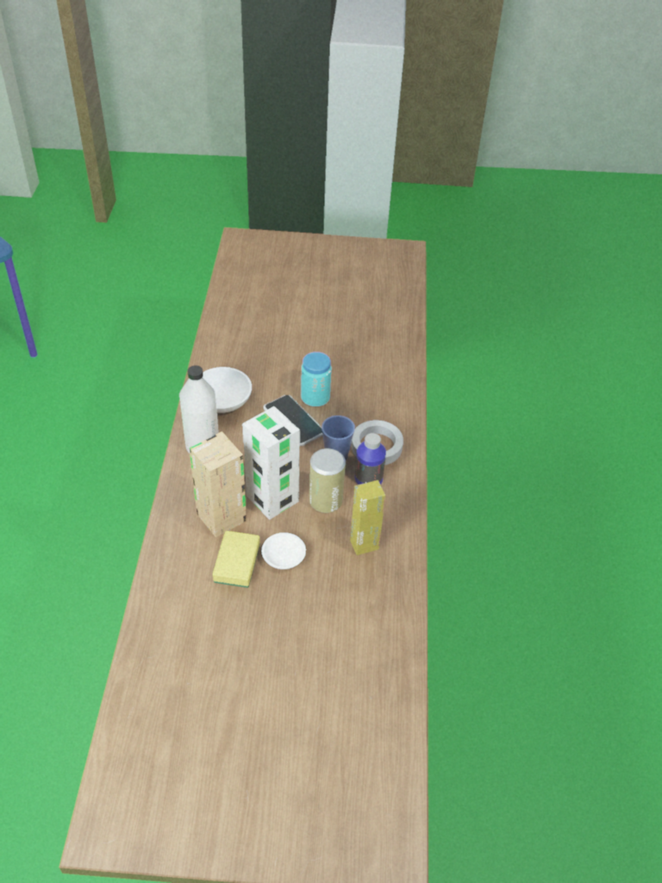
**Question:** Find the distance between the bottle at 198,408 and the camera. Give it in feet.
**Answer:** 6 feet.

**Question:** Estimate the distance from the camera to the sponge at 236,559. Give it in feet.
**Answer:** 6 feet.

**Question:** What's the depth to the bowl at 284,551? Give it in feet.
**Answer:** 6 feet.

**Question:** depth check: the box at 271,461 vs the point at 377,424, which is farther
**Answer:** The point at 377,424.

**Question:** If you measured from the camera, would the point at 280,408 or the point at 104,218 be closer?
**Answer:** The point at 280,408.

